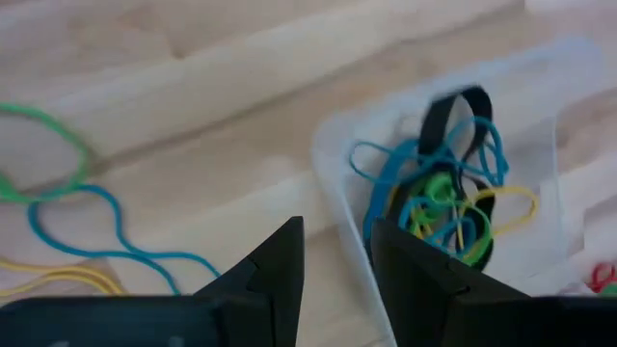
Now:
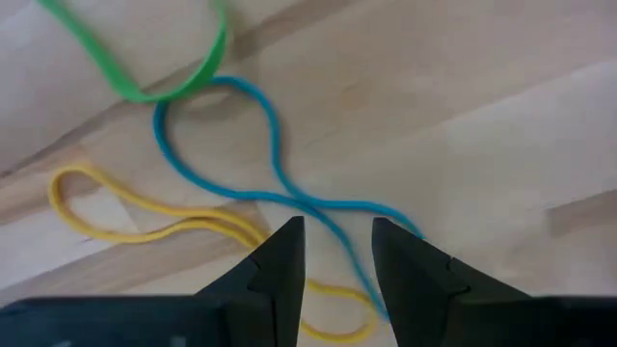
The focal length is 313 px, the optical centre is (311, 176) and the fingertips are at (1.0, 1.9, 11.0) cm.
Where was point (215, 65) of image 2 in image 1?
[79, 177]
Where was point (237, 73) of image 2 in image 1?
[94, 182]
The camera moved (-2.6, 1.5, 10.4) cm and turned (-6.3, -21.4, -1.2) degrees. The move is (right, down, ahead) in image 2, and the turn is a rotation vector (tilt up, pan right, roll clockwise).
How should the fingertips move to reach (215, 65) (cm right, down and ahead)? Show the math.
Same point in image 1: (79, 177)
Lens distortion: small
Without the rotation = (79, 177) rotated by (6.3, 21.4, 1.2) degrees = (226, 142)
Parallax in y = 142 - 65 = 77 px
Pixels from centre = 142 - 176 = -34 px
Depth = (focal length * move down - pixels from centre * move ahead) / parallax = (313 * 1.5 - (-34) * 10.4) / 77 = (469.5 - (-353.6)) / 77 = 823.1 / 77 = 10.7 cm
Right of the camera = (x - centre x) * depth / focal length = (215 - 311) * 10.7 / 313 = -3.3 cm
Down from the camera = (y - centre y) * depth / focal length = (65 - 176) * 10.7 / 313 = -3.8 cm
From the fingertips = (right, down, depth) - fingertips = (-3.3, -3.8, 10.7) - (1.0, 1.9, 11.0) = (-4.3, -5.7, -0.3) cm
Between the fingers? no
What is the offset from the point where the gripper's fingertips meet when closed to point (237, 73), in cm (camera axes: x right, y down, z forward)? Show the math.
Same point in image 1: (94, 182)
Lens distortion: small
Without the rotation = (94, 182) rotated by (6.3, 21.4, 1.2) degrees = (237, 146)
Parallax in y = 146 - 73 = 73 px
Pixels from centre = 146 - 176 = -30 px
Depth = (focal length * move down - pixels from centre * move ahead) / parallax = (313 * 1.5 - (-30) * 10.4) / 73 = (469.5 - (-312)) / 73 = 781.5 / 73 = 10.7 cm
Right of the camera = (x - centre x) * depth / focal length = (237 - 311) * 10.7 / 313 = -2.5 cm
Down from the camera = (y - centre y) * depth / focal length = (73 - 176) * 10.7 / 313 = -3.5 cm
From the fingertips = (right, down, depth) - fingertips = (-2.5, -3.5, 10.7) - (1.0, 1.9, 11.0) = (-3.5, -5.4, -0.3) cm
Between the fingers? no
